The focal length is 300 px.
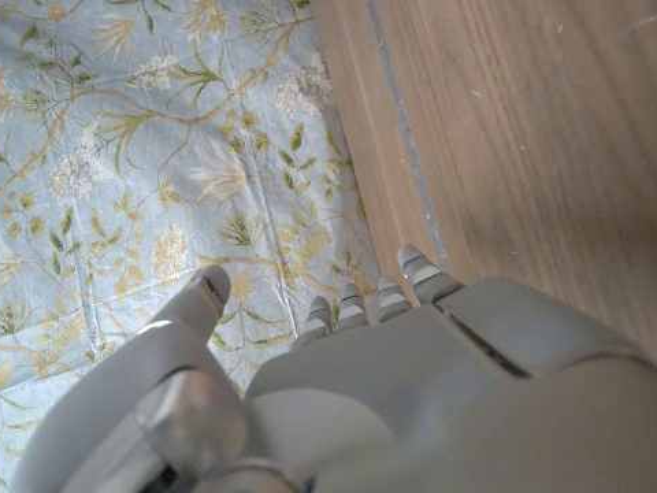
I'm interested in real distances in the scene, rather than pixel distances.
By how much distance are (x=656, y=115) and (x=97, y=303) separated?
64.5 cm

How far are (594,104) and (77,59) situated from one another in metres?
0.81

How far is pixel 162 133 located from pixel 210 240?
213 millimetres

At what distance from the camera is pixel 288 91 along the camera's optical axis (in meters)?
0.56

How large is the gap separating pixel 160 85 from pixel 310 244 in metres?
0.41

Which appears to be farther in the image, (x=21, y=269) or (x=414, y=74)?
(x=21, y=269)

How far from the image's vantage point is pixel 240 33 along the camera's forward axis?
57.8 cm

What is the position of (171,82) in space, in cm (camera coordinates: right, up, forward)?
(-30.3, 28.9, 56.9)

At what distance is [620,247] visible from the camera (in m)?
0.12

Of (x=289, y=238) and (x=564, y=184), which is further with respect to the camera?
(x=289, y=238)

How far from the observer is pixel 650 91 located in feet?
0.33

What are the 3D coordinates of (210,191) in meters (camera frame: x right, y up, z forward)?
(-0.204, 0.087, 0.507)

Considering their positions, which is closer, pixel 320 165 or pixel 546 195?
pixel 546 195

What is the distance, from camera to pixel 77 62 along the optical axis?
0.57m

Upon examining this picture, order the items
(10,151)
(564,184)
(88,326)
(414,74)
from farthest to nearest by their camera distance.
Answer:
(10,151) > (88,326) > (414,74) > (564,184)

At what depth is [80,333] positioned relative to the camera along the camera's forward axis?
0.48 metres

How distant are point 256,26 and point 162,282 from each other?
0.47 meters

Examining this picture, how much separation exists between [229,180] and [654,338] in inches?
20.16

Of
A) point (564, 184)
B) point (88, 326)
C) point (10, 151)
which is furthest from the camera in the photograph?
point (10, 151)

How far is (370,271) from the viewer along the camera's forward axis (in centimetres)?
52.0

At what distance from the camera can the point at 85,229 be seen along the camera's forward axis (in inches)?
20.20

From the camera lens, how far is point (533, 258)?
0.17m

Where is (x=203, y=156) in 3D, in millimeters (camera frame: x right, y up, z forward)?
(-223, 145, 525)
